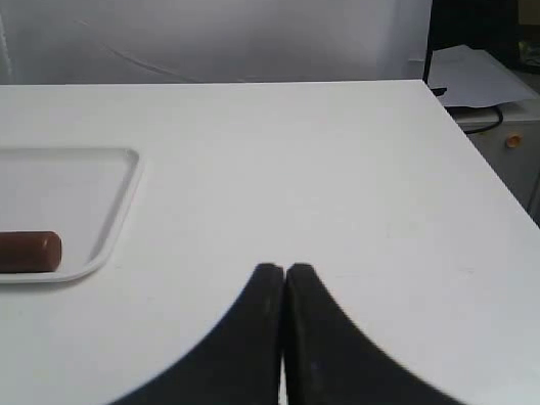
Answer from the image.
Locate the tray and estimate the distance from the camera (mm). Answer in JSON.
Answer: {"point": [113, 221], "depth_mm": 441}
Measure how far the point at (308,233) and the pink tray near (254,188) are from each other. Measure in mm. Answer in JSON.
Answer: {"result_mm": null}
